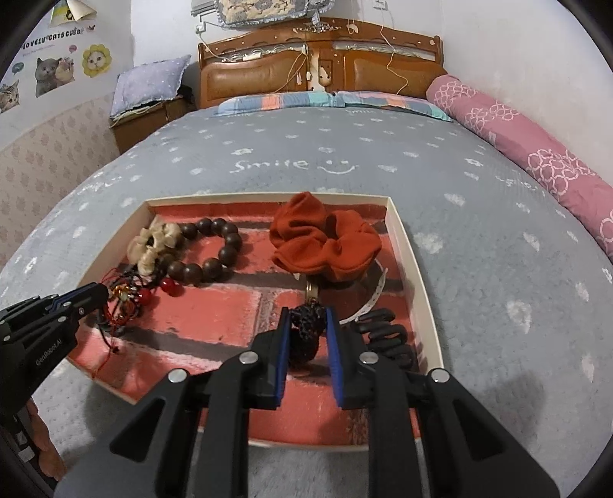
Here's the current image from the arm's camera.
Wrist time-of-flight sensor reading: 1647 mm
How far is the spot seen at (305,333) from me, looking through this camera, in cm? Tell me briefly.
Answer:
It's about 11.3 cm away.
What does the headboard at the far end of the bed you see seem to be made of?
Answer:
Wood
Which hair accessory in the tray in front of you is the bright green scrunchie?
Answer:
None of them is bright green; the large scrunchie in the tray is rust-orange.
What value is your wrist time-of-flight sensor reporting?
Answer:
My wrist time-of-flight sensor is reporting 1647 mm.
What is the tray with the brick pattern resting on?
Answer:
A grey bedspread
